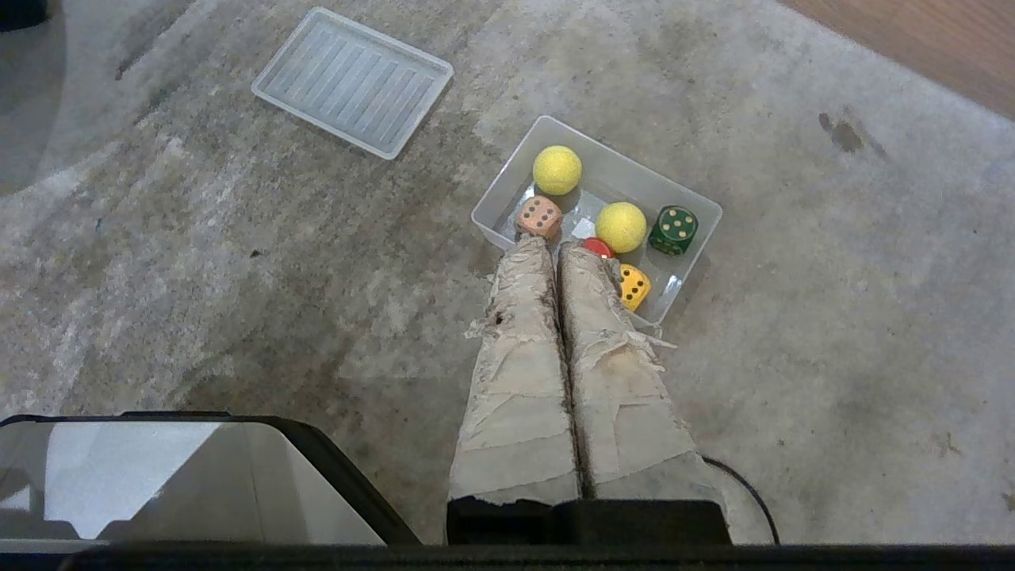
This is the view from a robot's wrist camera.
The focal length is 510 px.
(1) For a 100 mm opening, is the dark green die narrow enough?
Solution: Yes
(2) How much is the width of the tennis ball at column 558, row 163? Give it in millimeters. No need to be exact. Tell me briefly.
Solution: 62 mm wide.
(3) How far does the camera sit from the dark green die? Give it in millimeters. No need to be exact. Tell me briefly.
Solution: Somewhere near 631 mm.
(4) For the log: distance between the tennis ball at column 558, row 163 and the dark green die at column 675, row 228? Give it in millimeters. No need to be exact. Tell me briefly.
Solution: It comes to 168 mm.
(5) How far is the tennis ball at column 558, row 163 from me, looking through this camera? Give it in millimeters. No need to be exact. Tell me briefly.
Solution: About 651 mm from the camera.
